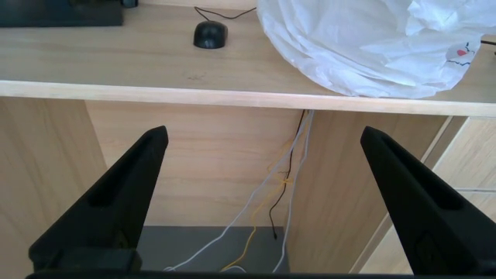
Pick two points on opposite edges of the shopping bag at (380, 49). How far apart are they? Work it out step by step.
True span ~ 21.6 cm
Opposite edges: (277, 49), (477, 49)
Apparent span = 477 - 277 = 200 px
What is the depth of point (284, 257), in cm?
103.0
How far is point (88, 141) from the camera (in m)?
0.780
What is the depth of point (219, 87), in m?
0.282
